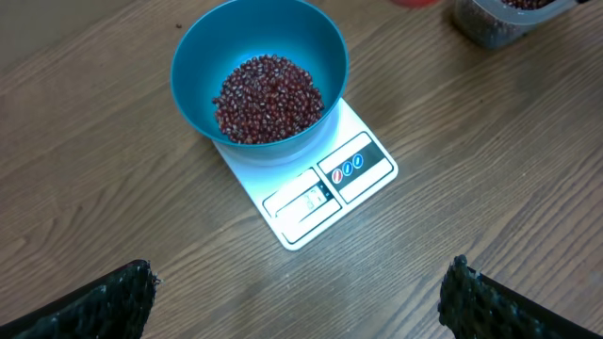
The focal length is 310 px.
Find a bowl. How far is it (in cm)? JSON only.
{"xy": [250, 28], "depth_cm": 33.7}
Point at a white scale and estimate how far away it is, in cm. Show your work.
Location: (308, 185)
Edges: (252, 199), (363, 123)
Size in the image = sqrt((363 - 252)**2 + (199 - 123)**2) = 135 px
True size ~ 15.1 cm
Depth = focal length * true size / size in the image = 310 * 15.1 / 135 = 34.7 cm
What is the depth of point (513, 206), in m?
0.333
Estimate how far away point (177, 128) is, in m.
0.386
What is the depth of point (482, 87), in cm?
38.0
